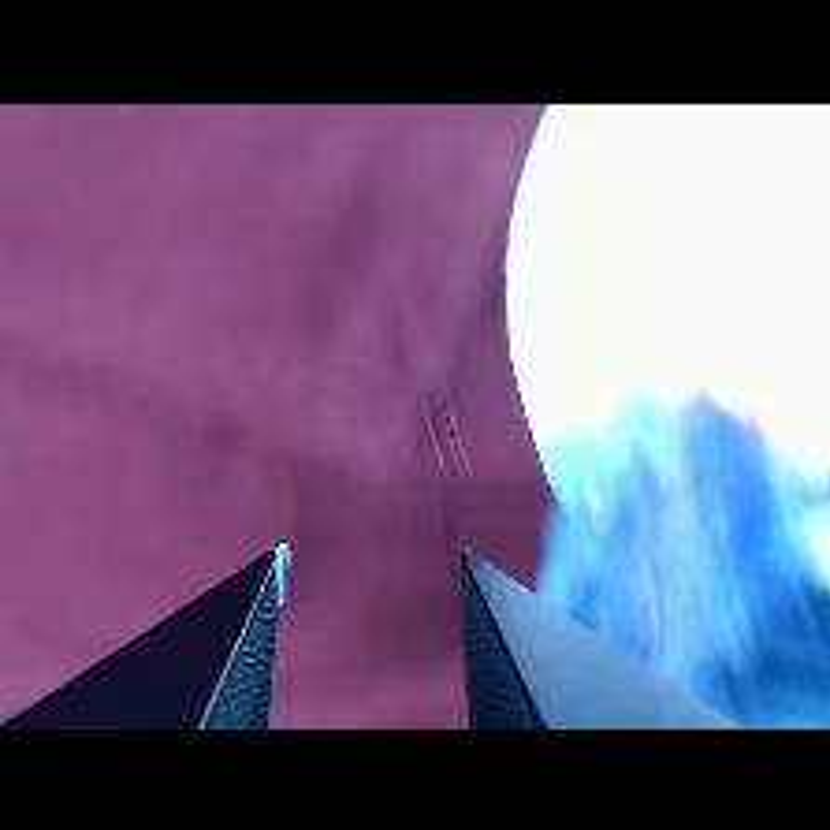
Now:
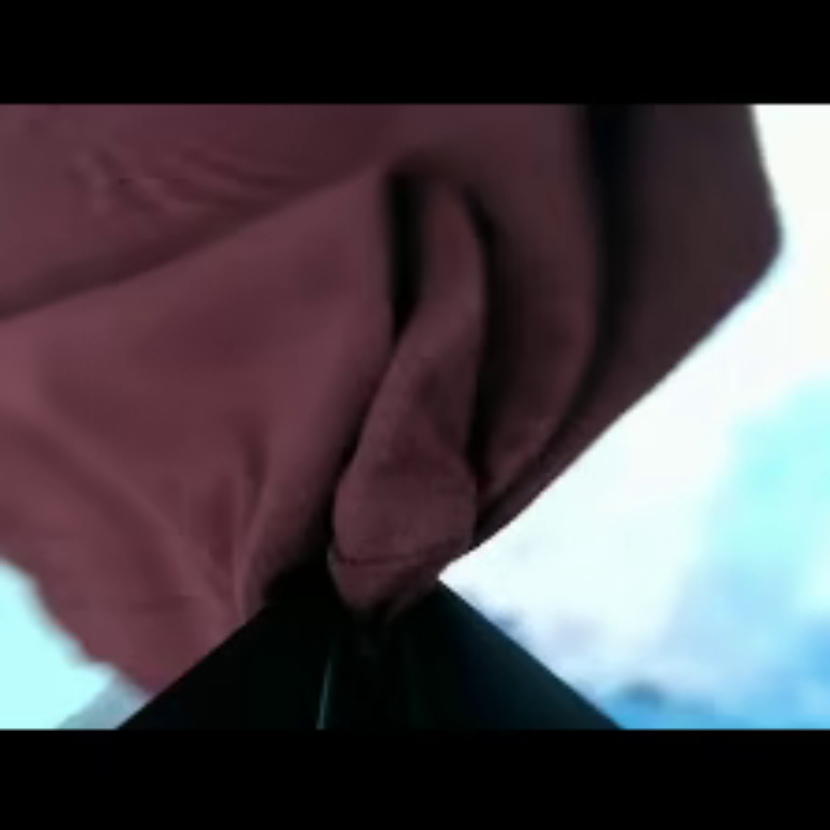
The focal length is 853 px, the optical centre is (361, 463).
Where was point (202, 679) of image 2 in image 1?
on the gripper
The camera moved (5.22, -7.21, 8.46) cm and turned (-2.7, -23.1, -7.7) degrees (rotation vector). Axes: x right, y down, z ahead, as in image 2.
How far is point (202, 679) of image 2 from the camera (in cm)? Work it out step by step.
Same point in image 1: it moves with the camera, so can't triangulate
Depth ≈ 13.3 cm
